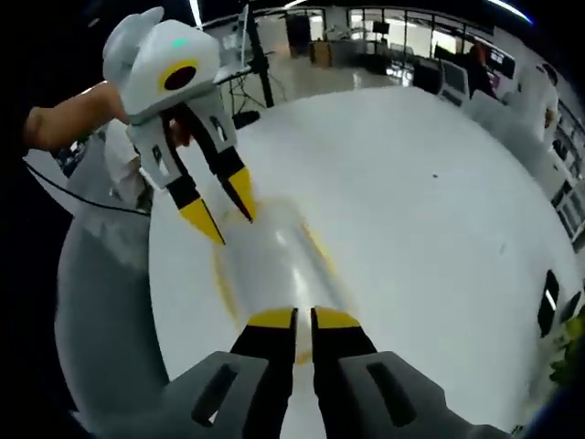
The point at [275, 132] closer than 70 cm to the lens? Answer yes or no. yes
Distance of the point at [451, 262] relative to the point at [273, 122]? 52.5 cm
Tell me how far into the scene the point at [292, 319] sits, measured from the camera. 9.3 cm
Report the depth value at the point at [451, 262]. 22.3 cm
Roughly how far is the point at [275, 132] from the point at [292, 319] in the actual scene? 45.8 cm
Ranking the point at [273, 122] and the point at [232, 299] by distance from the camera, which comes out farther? the point at [273, 122]
